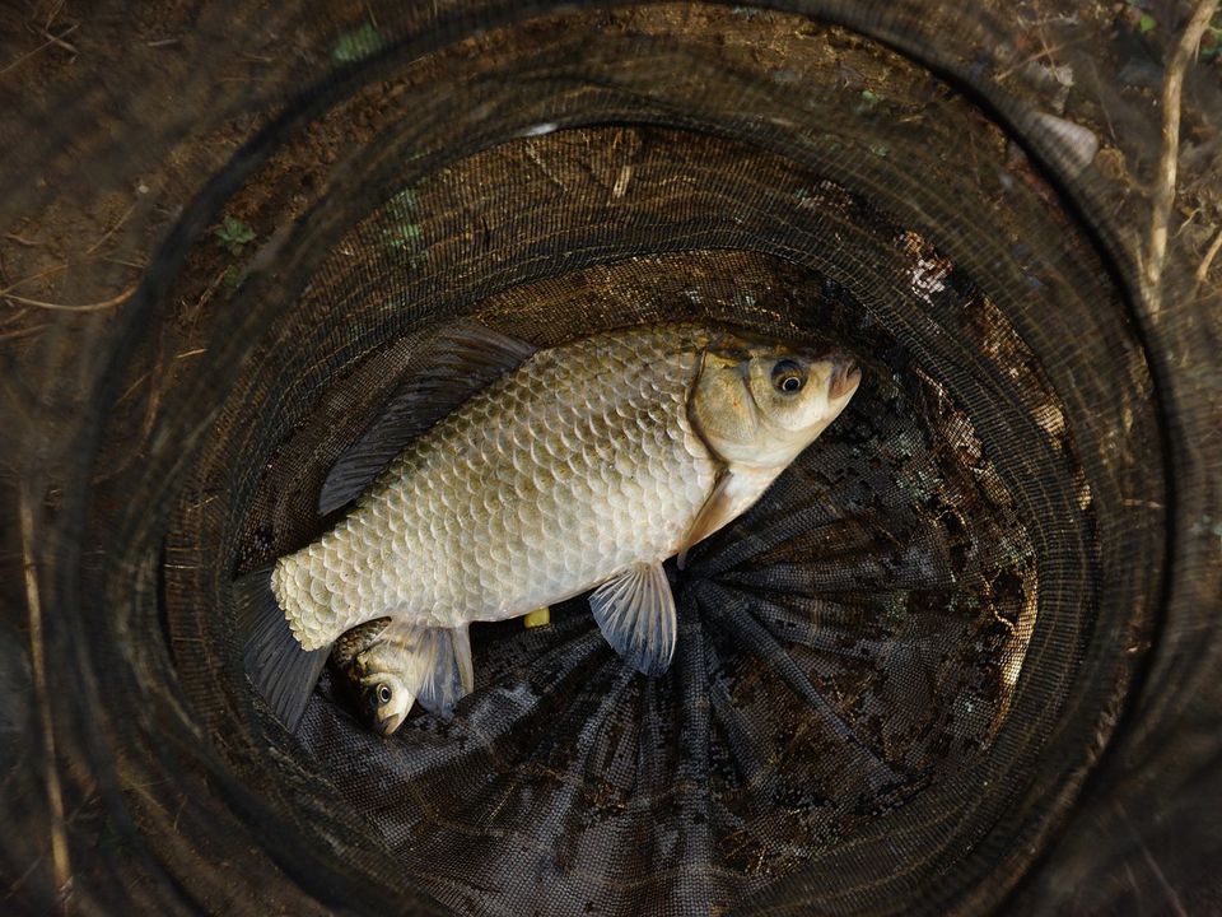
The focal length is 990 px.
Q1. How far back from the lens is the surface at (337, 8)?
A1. 27 cm, roughly.

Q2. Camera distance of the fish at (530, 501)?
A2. 31 cm or so.

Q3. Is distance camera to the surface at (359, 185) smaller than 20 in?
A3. Yes.

